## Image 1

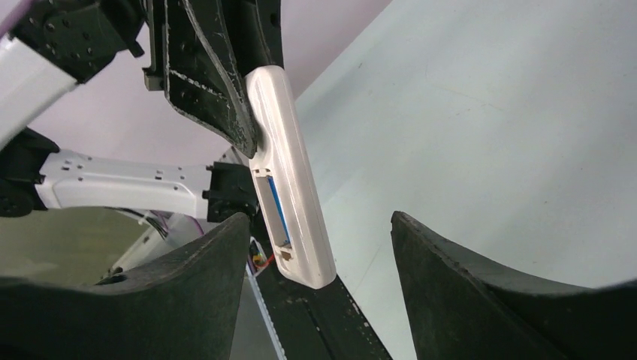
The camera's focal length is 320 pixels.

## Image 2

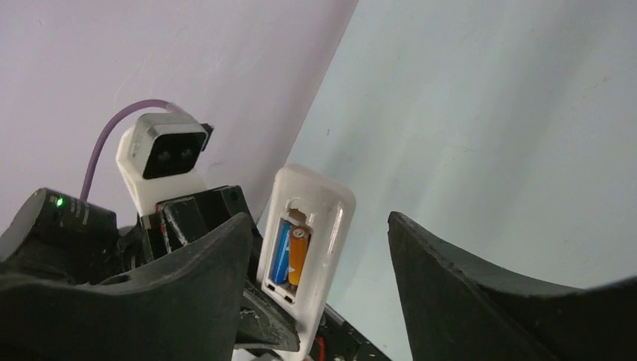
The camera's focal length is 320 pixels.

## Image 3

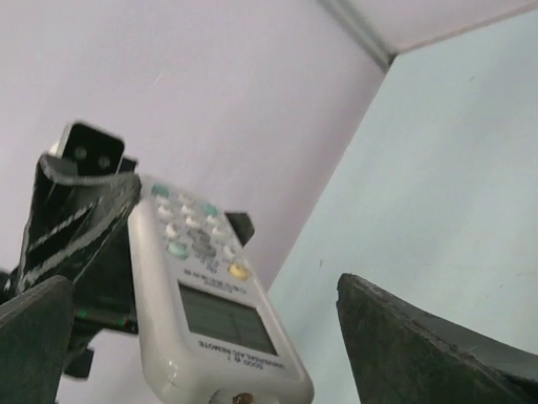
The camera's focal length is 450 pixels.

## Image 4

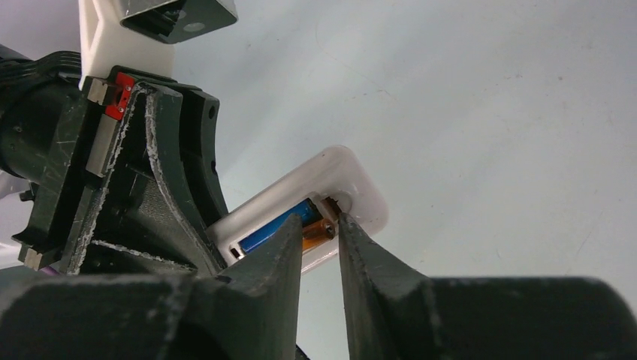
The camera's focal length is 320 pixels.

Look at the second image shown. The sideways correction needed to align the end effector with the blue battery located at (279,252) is 23 mm left.
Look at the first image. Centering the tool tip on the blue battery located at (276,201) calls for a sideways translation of 25 mm left.
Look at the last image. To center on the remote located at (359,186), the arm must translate right.
